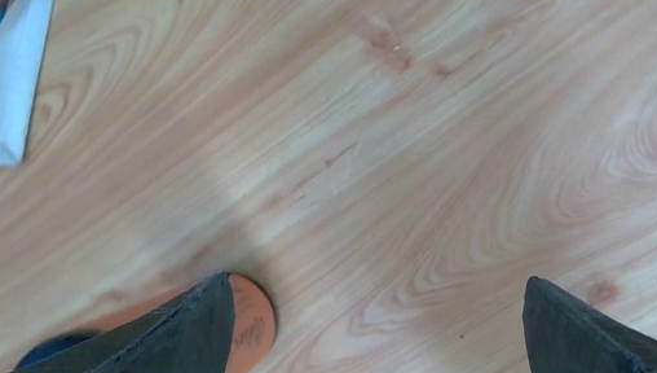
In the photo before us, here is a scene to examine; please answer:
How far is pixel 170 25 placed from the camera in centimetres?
32.7

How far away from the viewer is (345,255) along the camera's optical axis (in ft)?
0.998

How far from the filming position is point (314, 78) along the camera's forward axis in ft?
1.010

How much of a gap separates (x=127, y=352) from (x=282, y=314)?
0.735ft

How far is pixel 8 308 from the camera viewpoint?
0.351m

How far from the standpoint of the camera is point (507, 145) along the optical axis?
0.934ft

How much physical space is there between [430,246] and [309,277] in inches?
2.70

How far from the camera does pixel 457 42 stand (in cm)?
29.1

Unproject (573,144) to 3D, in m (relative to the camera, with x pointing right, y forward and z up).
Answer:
(0.126, 0.277, 0.022)

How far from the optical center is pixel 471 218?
0.948 ft

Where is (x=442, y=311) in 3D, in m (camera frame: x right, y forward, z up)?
(0.062, 0.292, -0.067)

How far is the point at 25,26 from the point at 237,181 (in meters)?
0.152

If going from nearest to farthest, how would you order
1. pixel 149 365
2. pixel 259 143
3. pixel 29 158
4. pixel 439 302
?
pixel 149 365 < pixel 439 302 < pixel 259 143 < pixel 29 158

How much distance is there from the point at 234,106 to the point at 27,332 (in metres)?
0.187

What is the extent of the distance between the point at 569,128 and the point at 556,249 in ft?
0.204

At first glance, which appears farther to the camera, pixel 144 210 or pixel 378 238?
pixel 144 210

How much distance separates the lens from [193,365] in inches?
4.58

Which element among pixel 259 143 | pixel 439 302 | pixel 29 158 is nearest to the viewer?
pixel 439 302

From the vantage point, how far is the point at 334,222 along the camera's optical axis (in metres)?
0.306

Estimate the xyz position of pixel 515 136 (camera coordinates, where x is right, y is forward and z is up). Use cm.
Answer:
(9.7, 28.4, 2.6)

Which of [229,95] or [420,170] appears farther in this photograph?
[229,95]

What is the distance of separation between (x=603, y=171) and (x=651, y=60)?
6.0 cm
